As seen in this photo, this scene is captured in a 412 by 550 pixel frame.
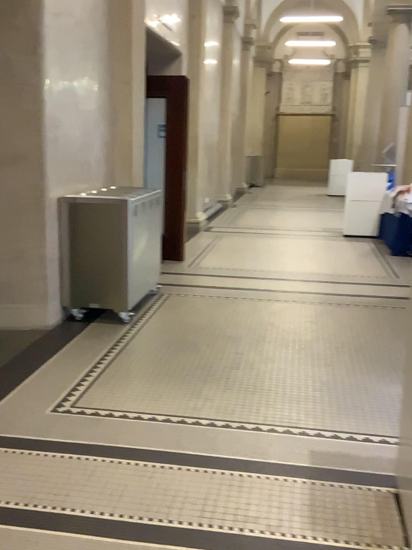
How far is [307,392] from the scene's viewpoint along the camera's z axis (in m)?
3.89

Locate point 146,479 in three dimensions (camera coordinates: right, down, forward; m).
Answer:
(-0.26, 0.89, 2.87)

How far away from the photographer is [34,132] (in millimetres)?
4841

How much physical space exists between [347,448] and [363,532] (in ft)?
2.26

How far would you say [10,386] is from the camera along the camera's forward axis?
12.7 ft

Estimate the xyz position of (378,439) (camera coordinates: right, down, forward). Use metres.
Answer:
(0.85, 0.81, 3.30)

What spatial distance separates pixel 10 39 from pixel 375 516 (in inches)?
154

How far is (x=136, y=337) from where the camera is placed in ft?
16.1

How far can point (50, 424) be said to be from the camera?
11.2ft

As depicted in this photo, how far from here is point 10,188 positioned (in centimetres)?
489

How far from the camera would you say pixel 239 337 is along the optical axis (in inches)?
194

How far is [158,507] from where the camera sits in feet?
8.66

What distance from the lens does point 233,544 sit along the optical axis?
7.95 ft

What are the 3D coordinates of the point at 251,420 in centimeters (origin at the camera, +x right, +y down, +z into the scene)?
(24, 77, 351)
